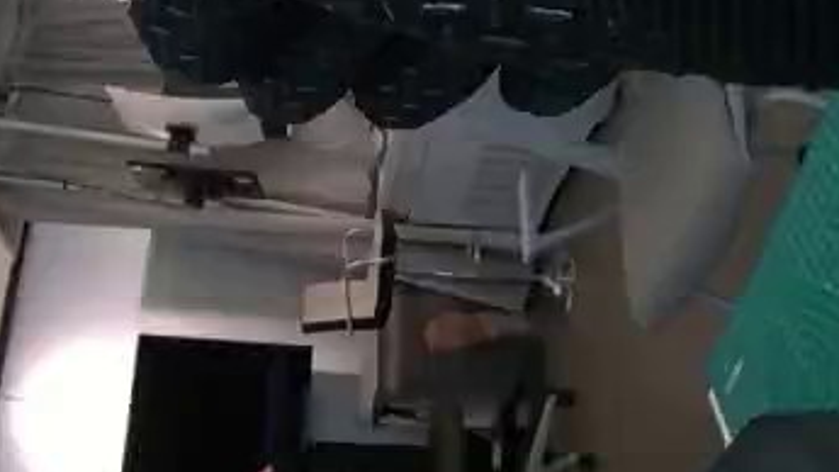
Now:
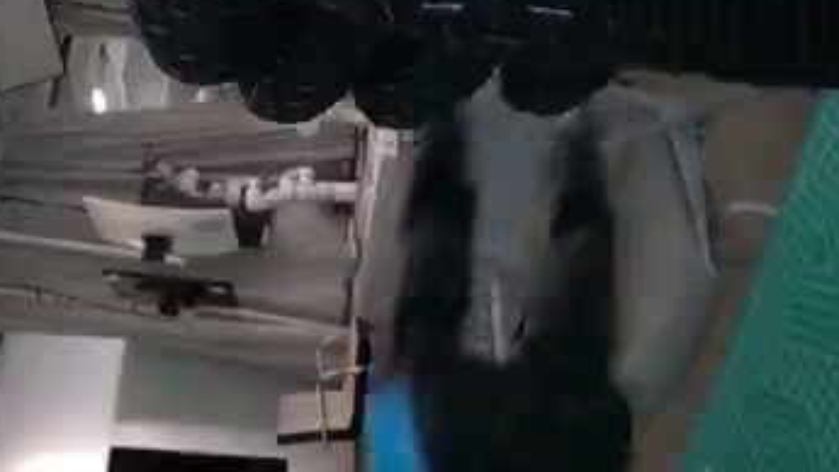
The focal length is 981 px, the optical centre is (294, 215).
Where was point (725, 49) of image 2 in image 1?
on the gripper
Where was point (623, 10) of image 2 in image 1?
on the gripper
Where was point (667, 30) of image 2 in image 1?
on the gripper
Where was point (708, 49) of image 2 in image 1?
on the gripper
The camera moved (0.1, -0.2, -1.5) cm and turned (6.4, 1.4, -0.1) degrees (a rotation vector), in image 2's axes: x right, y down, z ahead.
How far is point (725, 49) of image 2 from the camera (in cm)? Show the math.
Match in image 1: it moves with the camera, so can't triangulate
Estimated depth ≈ 6.4 cm
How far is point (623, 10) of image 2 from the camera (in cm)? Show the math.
Match in image 1: it moves with the camera, so can't triangulate
Estimated depth ≈ 6.6 cm
